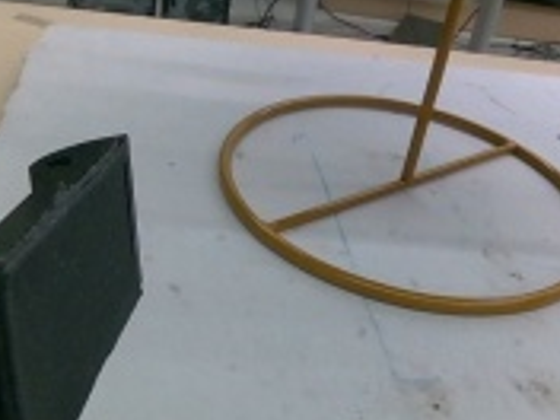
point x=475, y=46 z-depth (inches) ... 80.5
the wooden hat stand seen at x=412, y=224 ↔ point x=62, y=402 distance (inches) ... 7.9
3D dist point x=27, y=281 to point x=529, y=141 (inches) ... 12.6
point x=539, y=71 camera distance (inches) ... 17.8
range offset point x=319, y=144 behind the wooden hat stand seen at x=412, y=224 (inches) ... 1.7
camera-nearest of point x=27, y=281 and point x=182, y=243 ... point x=27, y=281
